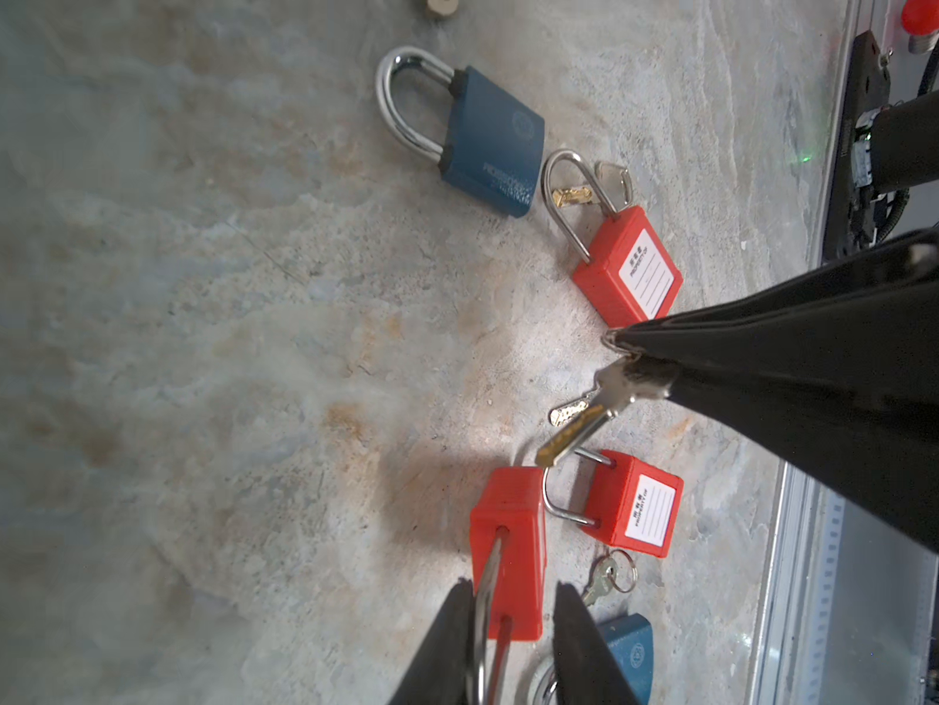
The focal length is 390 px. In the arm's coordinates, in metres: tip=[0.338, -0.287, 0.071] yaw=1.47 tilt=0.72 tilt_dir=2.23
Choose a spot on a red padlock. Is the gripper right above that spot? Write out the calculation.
Red padlock: at (633, 500)
Going straight down, the gripper lands at: (508, 600)
Error right in the image ≈ 0.094 m
Error up in the image ≈ -0.004 m
Image right, in the arm's axes = (cos(yaw), sin(yaw)) = (cos(1.47), sin(1.47)) = (0.101, 0.995)
Image up, in the arm's axes = (-sin(yaw), cos(yaw)) = (-0.995, 0.101)
Move = error right × image right + error up × image up = 0.094 × (0.101, 0.995) + (-0.004) × (-0.995, 0.101) = (0.013, 0.093) m
Goal = tip + move = (0.338, -0.287) + (0.013, 0.093) = (0.351, -0.194) m
Length of the move = √(0.013² + 0.093²) = 0.094 m
Lined up (within 0.02 m)? 0.094 ≥ 0.02, so no
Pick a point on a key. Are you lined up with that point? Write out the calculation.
Key: at (601, 581)
Going straight down, the gripper lands at: (508, 600)
Error right in the image ≈ 0.094 m
Error up in the image ≈ -0.047 m (as if seen from straight overhead; perspective puts the point's pixel above the landing spot)
Image right, in the arm's axes = (cos(yaw), sin(yaw)) = (cos(1.47), sin(1.47)) = (0.101, 0.995)
Image up, in the arm's axes = (-sin(yaw), cos(yaw)) = (-0.995, 0.101)
Move = error right × image right + error up × image up = 0.094 × (0.101, 0.995) + (-0.047) × (-0.995, 0.101) = (0.056, 0.089) m
Goal = tip + move = (0.338, -0.287) + (0.056, 0.089) = (0.394, -0.198) m
Length of the move = √(0.056² + 0.089²) = 0.105 m
Lined up (within 0.02 m)? 0.105 ≥ 0.02, so no
